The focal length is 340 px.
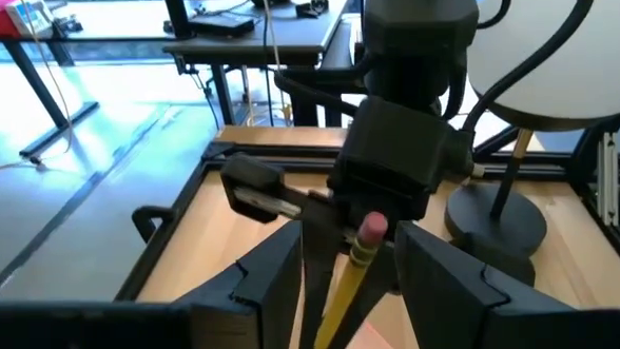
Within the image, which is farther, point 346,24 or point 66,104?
point 66,104

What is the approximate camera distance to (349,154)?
17.1 cm

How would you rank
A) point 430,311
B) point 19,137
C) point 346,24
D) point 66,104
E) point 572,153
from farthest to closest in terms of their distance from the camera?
point 66,104 → point 19,137 → point 346,24 → point 572,153 → point 430,311

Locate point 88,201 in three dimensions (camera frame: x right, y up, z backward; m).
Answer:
(-1.280, -0.158, -1.989)

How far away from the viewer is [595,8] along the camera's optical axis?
31.1cm

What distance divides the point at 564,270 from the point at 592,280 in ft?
0.111

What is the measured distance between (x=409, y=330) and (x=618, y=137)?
48.5 cm

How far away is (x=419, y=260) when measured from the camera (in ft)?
0.284

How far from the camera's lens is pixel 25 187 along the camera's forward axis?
2.140 meters

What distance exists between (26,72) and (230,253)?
2.630 meters

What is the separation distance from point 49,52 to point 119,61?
1.962 feet

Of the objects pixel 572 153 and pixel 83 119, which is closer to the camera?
pixel 572 153

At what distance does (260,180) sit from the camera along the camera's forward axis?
202mm

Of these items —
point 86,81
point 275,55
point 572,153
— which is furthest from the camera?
point 86,81

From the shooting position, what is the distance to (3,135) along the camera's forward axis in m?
2.616

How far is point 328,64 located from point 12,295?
1.717 metres

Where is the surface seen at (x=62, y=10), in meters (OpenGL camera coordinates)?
(-1.479, 0.985, -2.072)

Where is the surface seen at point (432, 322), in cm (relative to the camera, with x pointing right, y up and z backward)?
(2.9, -3.5, -7.9)

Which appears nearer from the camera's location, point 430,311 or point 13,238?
point 430,311

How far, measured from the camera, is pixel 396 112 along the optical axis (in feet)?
0.543

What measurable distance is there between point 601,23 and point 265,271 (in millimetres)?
406

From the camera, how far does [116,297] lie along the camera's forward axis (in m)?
0.494

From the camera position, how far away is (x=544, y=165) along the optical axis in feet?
2.125
